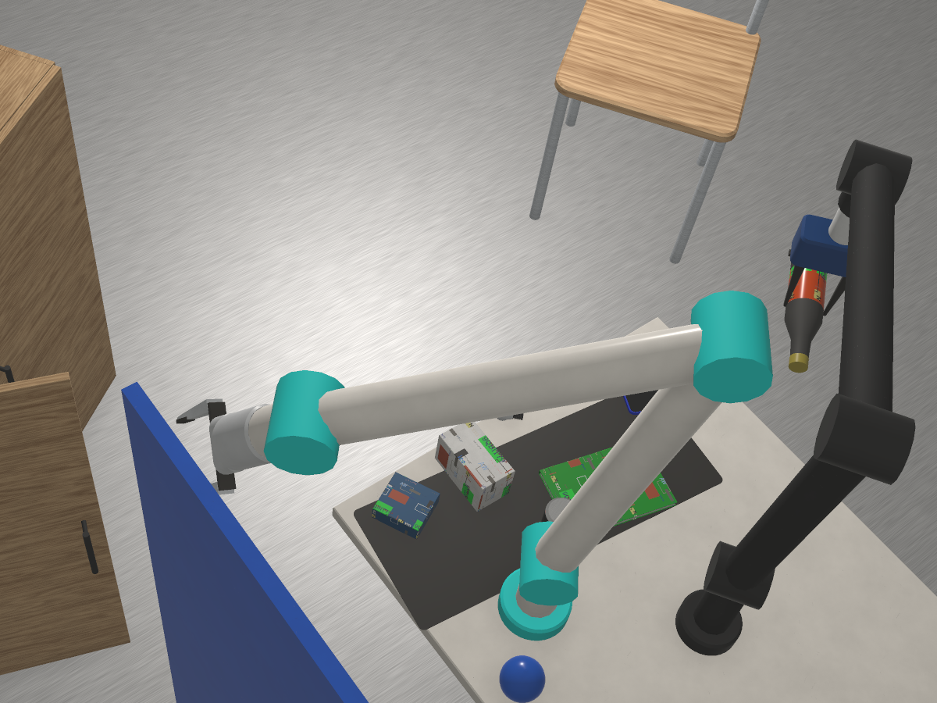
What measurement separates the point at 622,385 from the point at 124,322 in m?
1.842

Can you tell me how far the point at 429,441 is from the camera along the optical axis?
284.8cm

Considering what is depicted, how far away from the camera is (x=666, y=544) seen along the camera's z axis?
202.3cm

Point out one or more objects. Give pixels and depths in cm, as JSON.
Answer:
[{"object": "box", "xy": [405, 505], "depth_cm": 197.3}]

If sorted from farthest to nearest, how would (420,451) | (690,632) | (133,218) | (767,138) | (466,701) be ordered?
(767,138), (133,218), (420,451), (466,701), (690,632)

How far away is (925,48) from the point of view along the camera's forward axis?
12.854 ft

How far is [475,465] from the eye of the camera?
1.984 m

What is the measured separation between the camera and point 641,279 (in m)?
3.213

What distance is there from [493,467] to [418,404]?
594 millimetres

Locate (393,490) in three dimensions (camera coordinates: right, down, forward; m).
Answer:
(-0.119, 0.219, 1.986)

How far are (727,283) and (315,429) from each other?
2018 mm

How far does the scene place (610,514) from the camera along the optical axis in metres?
1.623

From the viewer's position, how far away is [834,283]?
3.284 m

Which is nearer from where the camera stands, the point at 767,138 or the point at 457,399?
the point at 457,399

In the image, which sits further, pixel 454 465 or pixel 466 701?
pixel 466 701

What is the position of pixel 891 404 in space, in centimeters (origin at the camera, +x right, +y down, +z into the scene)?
(45.4, 5.7, 135.5)

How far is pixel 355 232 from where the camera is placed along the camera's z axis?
3.191 metres

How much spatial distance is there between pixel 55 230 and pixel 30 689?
875mm
